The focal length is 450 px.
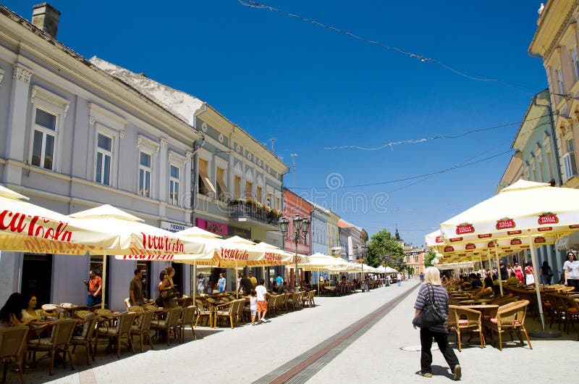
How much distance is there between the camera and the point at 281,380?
20.6 feet

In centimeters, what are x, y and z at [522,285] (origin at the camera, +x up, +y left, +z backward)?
(-333, -833, -1619)

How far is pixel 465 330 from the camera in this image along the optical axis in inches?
333

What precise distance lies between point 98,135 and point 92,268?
440 centimetres

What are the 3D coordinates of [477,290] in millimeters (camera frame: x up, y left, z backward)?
(-3266, -6255, -15062)

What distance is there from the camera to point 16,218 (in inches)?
226

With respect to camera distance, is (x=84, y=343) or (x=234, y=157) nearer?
(x=84, y=343)

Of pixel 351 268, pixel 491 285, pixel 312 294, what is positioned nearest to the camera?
pixel 491 285

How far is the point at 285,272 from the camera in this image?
3447 cm

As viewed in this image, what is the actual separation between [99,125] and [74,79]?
168 centimetres

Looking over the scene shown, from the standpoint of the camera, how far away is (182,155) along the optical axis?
67.5 feet

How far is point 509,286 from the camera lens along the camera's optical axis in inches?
567

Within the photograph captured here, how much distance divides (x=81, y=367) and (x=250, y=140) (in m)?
20.6

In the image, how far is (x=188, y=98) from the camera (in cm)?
2220

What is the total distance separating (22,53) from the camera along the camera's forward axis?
40.1ft

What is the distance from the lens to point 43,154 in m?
12.9

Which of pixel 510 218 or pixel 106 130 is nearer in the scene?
pixel 510 218

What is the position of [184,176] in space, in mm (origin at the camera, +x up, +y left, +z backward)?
(708, 4792, -20578)

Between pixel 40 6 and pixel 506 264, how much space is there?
41.5m

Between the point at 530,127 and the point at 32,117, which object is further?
the point at 530,127

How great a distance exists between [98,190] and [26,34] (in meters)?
5.03

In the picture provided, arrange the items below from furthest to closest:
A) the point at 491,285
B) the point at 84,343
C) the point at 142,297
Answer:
the point at 491,285, the point at 142,297, the point at 84,343

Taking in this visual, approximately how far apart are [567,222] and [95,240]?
8023mm
